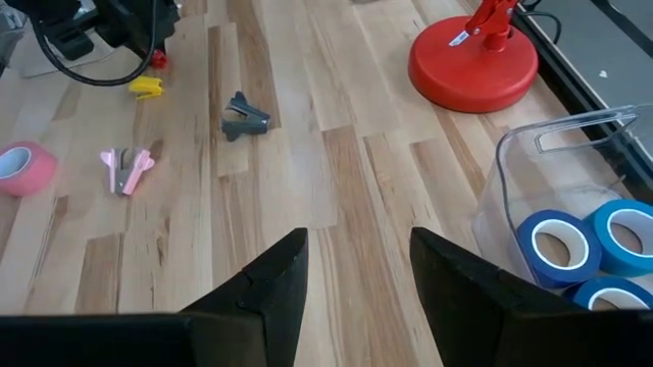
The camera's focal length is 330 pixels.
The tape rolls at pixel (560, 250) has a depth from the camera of 29.0 centimetres.
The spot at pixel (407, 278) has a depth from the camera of 29.5 centimetres.
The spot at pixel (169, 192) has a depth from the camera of 36.3 centimetres.
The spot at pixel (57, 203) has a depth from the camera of 37.0 centimetres.
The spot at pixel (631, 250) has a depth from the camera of 28.1 centimetres.
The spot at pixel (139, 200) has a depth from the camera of 36.2 centimetres.
